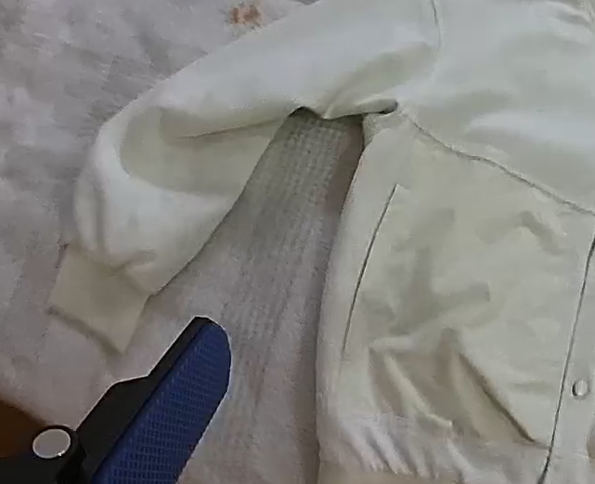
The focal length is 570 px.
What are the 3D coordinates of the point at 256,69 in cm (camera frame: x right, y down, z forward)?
(-4.5, -16.8, 54.9)

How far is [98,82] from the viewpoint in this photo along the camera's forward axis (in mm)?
581

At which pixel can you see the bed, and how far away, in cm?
[39, 88], 58.5 cm

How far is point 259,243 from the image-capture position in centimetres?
52.1

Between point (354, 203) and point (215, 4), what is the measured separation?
286 mm

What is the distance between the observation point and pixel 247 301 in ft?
1.670

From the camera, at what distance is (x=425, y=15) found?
56.2cm

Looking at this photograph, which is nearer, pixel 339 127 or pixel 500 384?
pixel 500 384

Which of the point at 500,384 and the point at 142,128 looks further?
the point at 142,128

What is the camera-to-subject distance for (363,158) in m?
0.506

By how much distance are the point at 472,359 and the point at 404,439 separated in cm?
8.9

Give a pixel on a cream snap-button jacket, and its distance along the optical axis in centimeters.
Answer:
(549, 218), 49.3 centimeters

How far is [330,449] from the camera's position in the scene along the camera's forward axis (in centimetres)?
45.7

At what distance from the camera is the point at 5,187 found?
561 millimetres

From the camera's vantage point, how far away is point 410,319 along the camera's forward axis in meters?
0.476

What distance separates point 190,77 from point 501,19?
1.114ft

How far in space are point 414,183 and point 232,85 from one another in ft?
0.665

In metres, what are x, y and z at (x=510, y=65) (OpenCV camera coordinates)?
(0.217, -0.182, 0.538)
